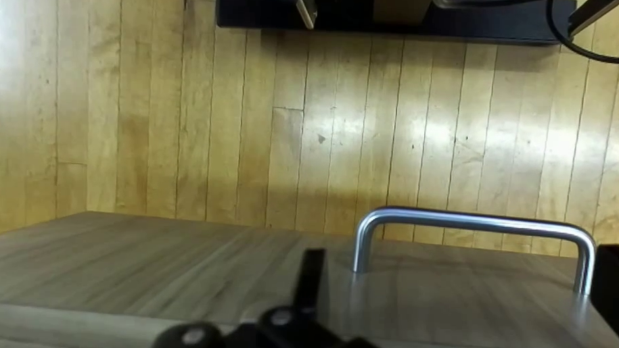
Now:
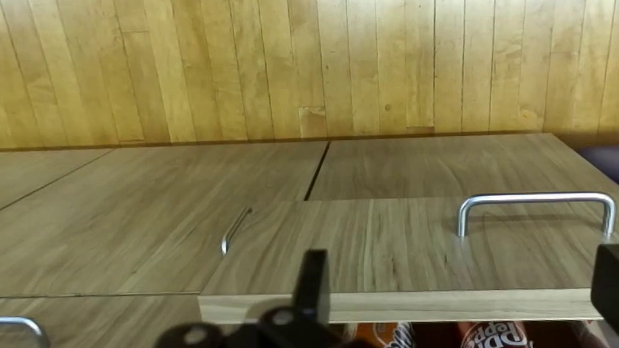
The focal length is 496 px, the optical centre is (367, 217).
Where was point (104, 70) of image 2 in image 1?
[28, 197]
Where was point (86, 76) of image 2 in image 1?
[7, 199]
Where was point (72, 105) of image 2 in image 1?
out of view
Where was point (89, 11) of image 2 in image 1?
[27, 136]
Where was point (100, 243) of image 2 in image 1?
out of view
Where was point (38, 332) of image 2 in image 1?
out of view
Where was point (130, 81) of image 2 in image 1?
[55, 211]
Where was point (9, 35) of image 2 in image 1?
out of view
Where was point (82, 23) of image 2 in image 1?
[16, 146]
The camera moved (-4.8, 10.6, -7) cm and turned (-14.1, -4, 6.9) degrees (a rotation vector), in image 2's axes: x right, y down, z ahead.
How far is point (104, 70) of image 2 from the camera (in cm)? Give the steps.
In image 1: (28, 197)
Lens distortion: small
Corrected for the turn = (28, 197) rotated by (14.1, 4, -6.9) degrees = (60, 114)
Shift in x = 60 - 104 = -44 px
Pixels from centre = 60 - 367 = -307 px
Depth = (focal length * move right - pixels from centre * move ahead) / shift = (496 * (-4.8) - (-307) * (-7)) / (-44) = (-2380.8 - 2149) / (-44) = -4529.8 / (-44) = 103.0 cm
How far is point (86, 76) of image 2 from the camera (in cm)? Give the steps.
In image 1: (7, 199)
Lens distortion: small
Corrected for the turn = (7, 199) rotated by (14.1, 4, -6.9) degrees = (41, 119)
Shift in x = 41 - 86 = -45 px
Pixels from centre = 41 - 367 = -326 px
Depth = (focal length * move right - pixels from centre * move ahead) / shift = (496 * (-4.8) - (-326) * (-7)) / (-45) = (-2380.8 - 2282) / (-45) = -4662.8 / (-45) = 103.6 cm
